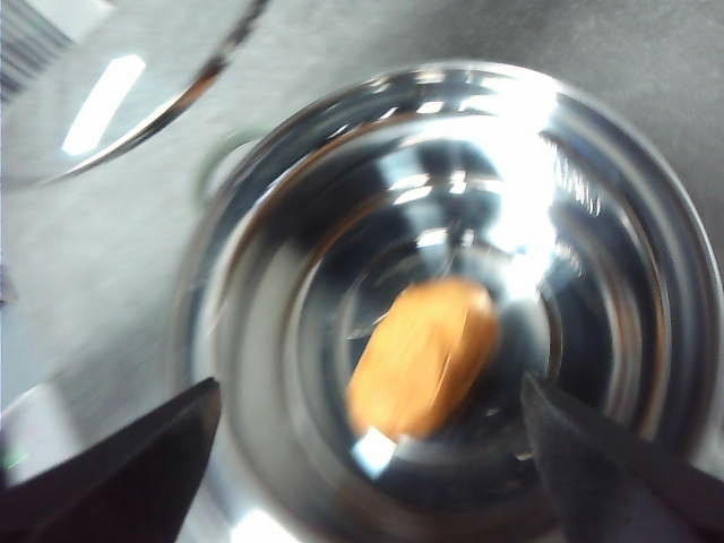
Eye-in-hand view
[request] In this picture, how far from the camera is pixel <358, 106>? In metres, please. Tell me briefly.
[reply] In this image, the depth of pixel <358, 106> is roughly 0.256 m.
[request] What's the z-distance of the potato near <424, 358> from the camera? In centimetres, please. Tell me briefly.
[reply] The potato near <424, 358> is at a depth of 24.0 cm.
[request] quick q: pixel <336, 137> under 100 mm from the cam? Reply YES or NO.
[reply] NO
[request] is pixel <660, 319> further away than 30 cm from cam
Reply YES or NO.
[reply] NO
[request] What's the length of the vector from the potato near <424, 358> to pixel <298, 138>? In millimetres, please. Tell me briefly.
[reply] Straight-line distance, the potato near <424, 358> to pixel <298, 138>: 129 mm.
